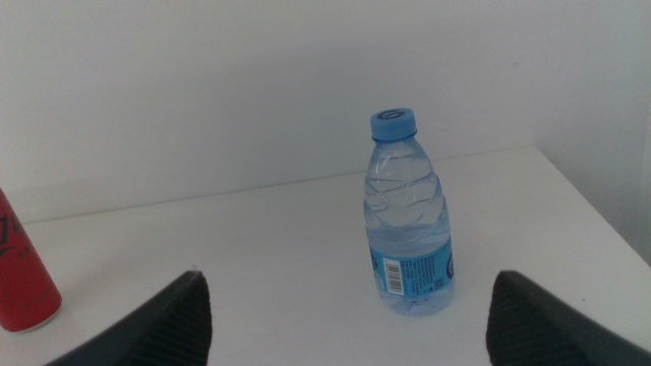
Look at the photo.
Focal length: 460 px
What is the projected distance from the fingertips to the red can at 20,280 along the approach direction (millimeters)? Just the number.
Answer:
279
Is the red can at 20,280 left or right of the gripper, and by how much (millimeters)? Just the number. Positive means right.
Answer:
-299
